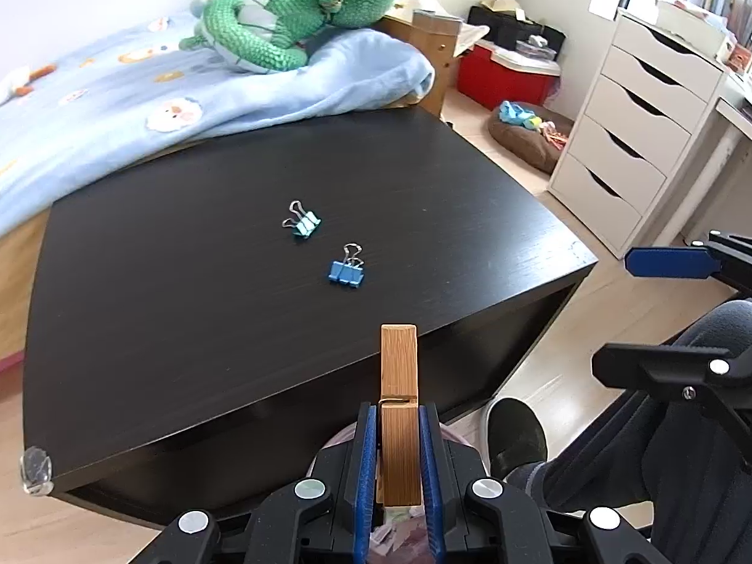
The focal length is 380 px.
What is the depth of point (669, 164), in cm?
74.0
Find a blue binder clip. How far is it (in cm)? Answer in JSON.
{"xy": [347, 271], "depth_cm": 30.9}
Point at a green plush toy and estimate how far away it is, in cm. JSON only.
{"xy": [257, 27], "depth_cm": 44.1}
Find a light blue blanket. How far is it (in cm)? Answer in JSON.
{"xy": [127, 96], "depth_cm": 48.0}
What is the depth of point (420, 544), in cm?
50.4
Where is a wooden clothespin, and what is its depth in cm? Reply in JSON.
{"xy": [398, 338], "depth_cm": 12.6}
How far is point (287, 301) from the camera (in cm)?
29.4
